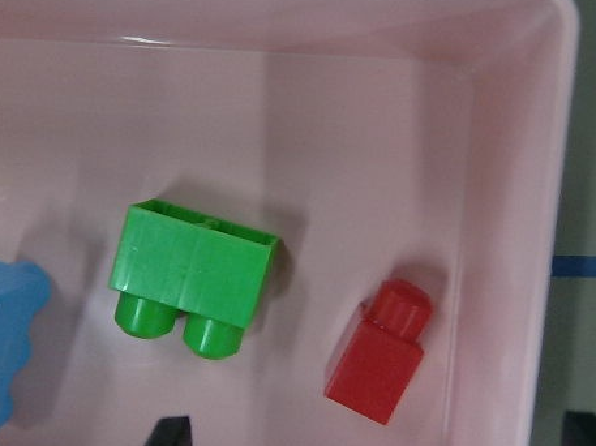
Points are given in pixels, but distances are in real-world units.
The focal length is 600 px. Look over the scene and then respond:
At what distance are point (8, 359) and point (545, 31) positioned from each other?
0.847ft

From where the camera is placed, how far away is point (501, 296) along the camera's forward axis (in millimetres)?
218

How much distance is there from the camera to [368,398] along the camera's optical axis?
0.873ft

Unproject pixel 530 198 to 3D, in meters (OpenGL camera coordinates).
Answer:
(0.074, 0.008, -0.189)

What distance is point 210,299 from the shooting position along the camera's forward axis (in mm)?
259

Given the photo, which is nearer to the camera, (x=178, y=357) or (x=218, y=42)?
(x=218, y=42)

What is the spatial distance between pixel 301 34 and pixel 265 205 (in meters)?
0.08

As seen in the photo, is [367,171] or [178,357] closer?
[367,171]

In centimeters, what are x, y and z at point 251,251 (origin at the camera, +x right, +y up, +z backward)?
(-2.0, -1.2, -25.5)

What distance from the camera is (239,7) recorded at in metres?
0.21

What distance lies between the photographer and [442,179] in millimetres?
277

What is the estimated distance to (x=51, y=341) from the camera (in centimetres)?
30.8

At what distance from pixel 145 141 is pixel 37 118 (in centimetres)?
5.3

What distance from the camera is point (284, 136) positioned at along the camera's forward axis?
11.09 inches

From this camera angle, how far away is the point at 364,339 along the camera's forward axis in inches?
10.33

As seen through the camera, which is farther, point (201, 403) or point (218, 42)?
point (201, 403)

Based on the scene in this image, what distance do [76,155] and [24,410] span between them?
5.22 inches

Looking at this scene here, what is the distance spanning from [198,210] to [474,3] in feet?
0.53

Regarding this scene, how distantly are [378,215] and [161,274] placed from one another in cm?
10.2

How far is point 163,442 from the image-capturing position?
0.439ft

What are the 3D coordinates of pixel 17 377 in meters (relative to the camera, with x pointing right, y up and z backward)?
(-0.140, -0.077, -0.313)
